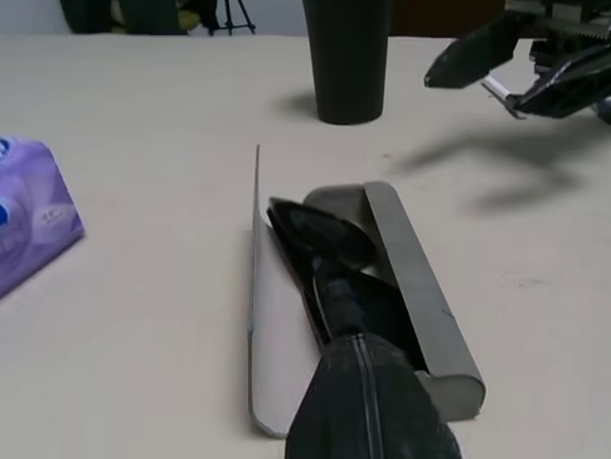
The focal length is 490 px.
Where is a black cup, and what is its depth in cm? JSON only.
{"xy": [348, 19], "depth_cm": 37.6}
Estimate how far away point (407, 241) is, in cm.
23.3
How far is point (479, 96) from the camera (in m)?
0.472
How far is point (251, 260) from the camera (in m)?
0.279
